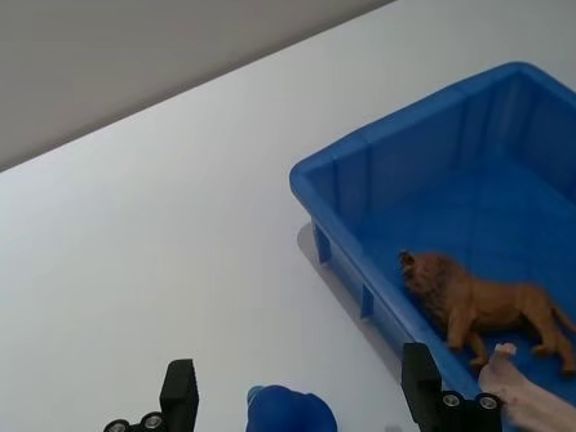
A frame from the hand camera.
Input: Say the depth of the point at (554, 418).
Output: 220 mm.
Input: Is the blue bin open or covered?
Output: The blue bin is open at the top.
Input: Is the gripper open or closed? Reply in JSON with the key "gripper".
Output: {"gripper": "open"}
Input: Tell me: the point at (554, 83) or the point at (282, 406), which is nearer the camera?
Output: The point at (282, 406).
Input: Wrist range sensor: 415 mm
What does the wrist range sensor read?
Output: The wrist range sensor reads 415 mm.
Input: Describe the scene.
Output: A blue plastic bin sits on a white surface, with a brown toy lion and a pale pinkish-beige object at its near side. A rounded blue object is at the bottom of the view, between the two dark gripper fingers. A plain greyish area is visible at the top left.
